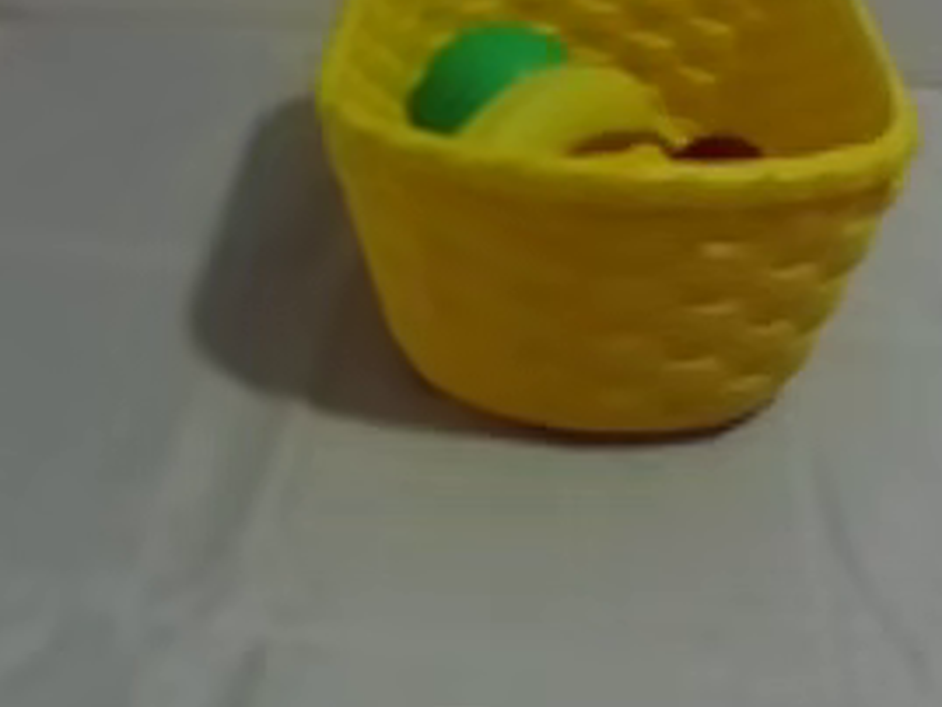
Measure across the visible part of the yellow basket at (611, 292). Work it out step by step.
Actual span ≈ 17.3 cm
Opposite edges: (318, 105), (874, 222)
Span in pixels = sqrt((874 - 318)^2 + (222 - 105)^2) = 568 px
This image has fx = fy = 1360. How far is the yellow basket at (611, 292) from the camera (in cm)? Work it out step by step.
Depth = focal length * actual span / span in pixels = 1360 * 17.3 / 568 = 41.4 cm
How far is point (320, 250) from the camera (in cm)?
53.0
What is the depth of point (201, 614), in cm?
38.9
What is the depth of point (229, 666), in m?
0.374
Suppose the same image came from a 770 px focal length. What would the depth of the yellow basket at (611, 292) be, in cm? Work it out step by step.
Depth = focal length * actual span / span in pixels = 770 * 17.3 / 568 = 23.5 cm
